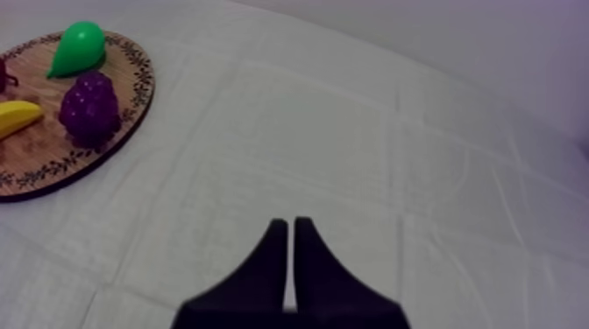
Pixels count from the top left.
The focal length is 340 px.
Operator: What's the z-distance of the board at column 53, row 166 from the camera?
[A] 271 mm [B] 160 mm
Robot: [A]
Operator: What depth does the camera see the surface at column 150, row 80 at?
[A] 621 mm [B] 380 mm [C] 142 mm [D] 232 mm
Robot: [B]
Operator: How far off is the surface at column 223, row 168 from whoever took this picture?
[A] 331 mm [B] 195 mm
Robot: [A]
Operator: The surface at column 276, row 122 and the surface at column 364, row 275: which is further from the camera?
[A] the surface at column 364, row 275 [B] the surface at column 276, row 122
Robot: [B]
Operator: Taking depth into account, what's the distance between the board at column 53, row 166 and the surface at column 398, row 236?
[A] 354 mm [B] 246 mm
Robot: [A]
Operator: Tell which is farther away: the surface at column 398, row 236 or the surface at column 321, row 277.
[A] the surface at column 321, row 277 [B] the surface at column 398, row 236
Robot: [B]
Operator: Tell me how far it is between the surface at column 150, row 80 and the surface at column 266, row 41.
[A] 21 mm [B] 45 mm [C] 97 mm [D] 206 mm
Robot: [D]
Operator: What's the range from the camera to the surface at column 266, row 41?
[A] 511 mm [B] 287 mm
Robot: [A]
